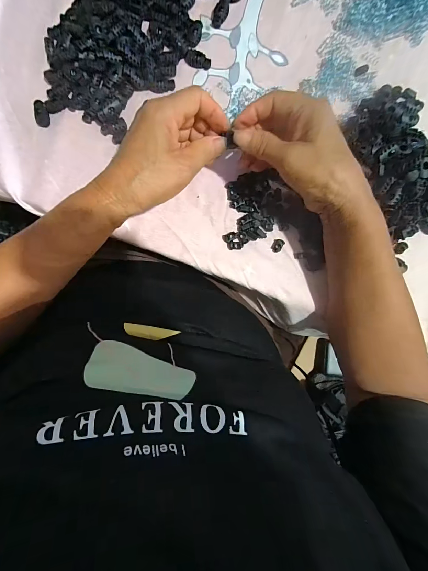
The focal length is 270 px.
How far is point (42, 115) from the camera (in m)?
0.315
